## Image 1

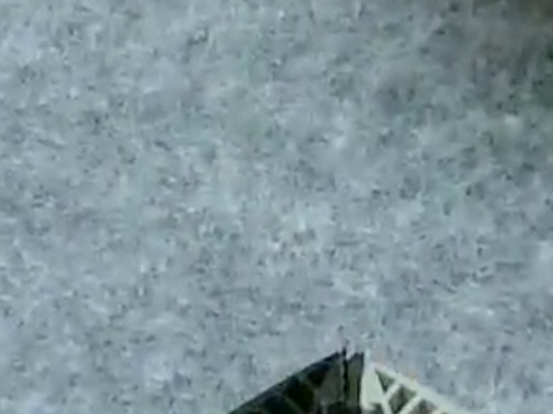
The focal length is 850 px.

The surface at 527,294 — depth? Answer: 12.6 cm
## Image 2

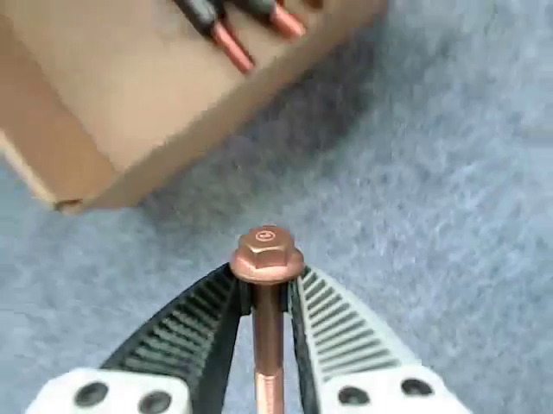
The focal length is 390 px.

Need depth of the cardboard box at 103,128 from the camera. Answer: 23.1 cm
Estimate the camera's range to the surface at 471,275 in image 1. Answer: 12.8 cm
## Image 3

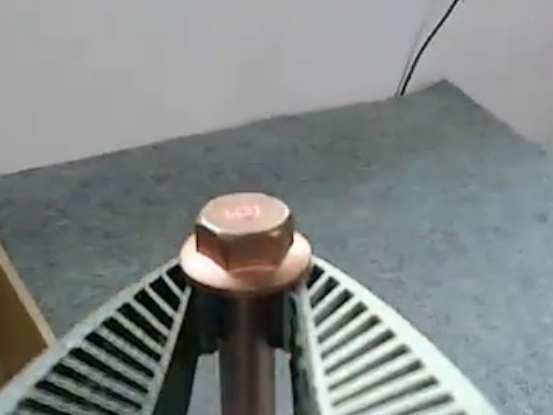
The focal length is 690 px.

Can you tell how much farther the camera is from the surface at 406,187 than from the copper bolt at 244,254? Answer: 55.9 cm
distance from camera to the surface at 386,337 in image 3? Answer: 10.2 cm
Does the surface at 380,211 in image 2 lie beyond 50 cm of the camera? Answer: No
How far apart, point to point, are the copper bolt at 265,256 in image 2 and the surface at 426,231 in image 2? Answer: 13.1 cm
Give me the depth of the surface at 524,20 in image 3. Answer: 89.5 cm
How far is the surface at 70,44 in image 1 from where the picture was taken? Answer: 15.1 cm
